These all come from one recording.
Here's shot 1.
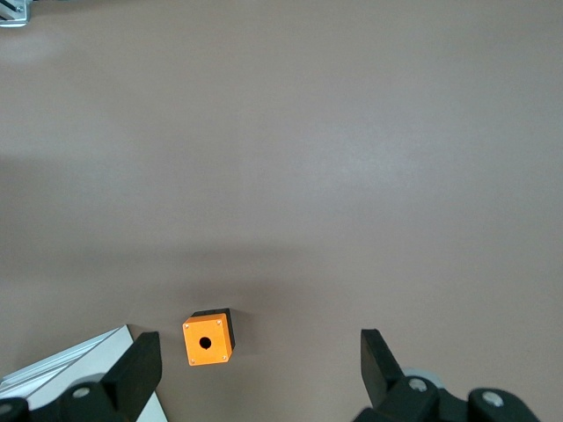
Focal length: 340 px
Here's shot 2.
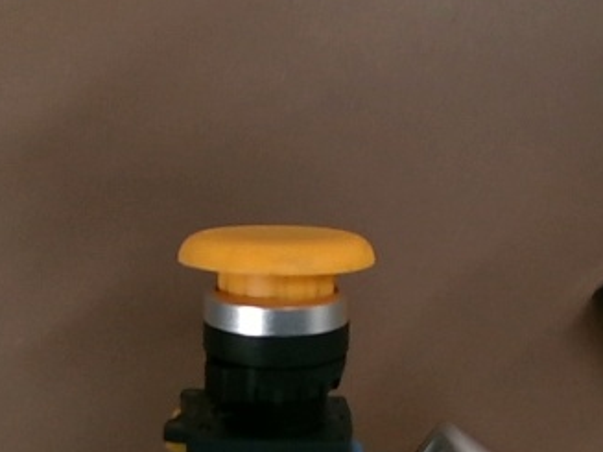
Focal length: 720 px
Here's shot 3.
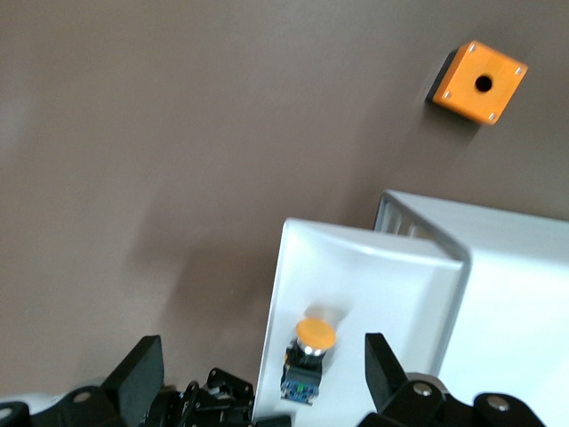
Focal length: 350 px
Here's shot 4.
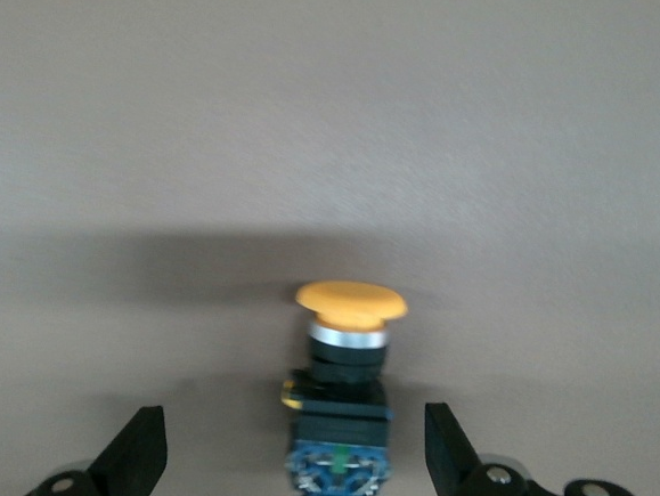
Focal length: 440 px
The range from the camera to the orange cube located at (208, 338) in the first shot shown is 59.7 cm.
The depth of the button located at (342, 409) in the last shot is 15.6 cm.
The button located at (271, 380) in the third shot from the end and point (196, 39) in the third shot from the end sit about 37.3 cm from each other.
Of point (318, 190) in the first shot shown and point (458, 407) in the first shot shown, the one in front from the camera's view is point (458, 407) in the first shot shown.
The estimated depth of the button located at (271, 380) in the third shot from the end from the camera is 13.3 cm.
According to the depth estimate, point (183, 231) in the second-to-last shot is 55.8 cm from the camera.
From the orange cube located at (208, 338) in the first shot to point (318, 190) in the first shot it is 32.8 cm.
